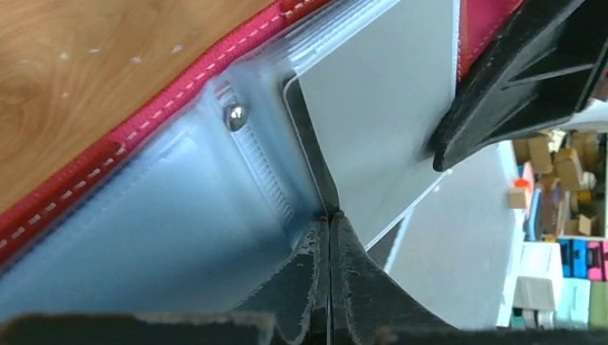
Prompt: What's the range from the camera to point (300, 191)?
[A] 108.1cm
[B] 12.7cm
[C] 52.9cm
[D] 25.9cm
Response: [B]

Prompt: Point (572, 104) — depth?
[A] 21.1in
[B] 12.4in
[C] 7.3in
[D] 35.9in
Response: [C]

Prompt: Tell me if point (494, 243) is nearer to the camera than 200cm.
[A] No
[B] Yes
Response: [B]

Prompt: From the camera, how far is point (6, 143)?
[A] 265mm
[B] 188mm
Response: [B]

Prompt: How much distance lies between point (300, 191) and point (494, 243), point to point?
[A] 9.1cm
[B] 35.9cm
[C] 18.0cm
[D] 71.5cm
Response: [D]

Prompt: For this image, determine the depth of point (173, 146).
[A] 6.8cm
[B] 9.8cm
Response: [B]

